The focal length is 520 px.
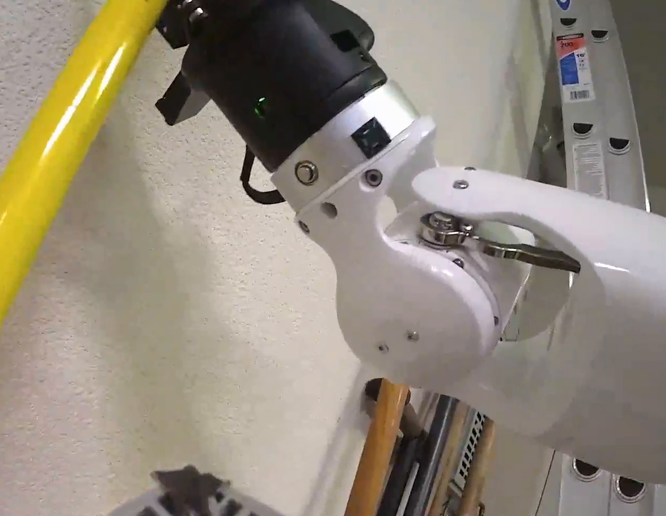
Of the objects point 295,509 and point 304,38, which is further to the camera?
point 295,509

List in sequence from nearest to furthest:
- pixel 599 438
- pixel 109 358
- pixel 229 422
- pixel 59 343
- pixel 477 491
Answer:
pixel 599 438 → pixel 59 343 → pixel 109 358 → pixel 229 422 → pixel 477 491

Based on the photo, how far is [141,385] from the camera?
34.4cm

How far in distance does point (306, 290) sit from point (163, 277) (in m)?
0.211

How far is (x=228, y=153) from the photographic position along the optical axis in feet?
1.341

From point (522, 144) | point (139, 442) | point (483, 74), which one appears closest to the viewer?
point (139, 442)

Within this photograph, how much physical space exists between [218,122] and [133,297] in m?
0.150

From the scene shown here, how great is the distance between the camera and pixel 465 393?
0.247 m

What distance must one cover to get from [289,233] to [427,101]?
38.0 cm

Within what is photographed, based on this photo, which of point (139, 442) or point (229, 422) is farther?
point (229, 422)

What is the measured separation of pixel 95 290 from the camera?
0.302 m

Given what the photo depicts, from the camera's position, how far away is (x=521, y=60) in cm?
130.7

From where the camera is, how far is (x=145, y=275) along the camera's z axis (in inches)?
13.41

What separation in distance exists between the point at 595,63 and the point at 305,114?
107.3cm

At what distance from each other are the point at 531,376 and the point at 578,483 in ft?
2.090

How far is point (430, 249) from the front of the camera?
0.234 m

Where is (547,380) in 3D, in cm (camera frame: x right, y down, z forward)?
(9.0, 4.9, 22.3)

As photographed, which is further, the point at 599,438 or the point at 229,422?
the point at 229,422

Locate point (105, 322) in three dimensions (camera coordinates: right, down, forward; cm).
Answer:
(-14.3, 3.8, 31.0)

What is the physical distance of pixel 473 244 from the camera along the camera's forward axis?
9.20 inches

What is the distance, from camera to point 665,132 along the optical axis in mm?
2750

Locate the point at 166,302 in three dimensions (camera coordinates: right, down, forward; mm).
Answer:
(-116, 29, 360)

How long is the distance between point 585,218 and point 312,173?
0.370 ft
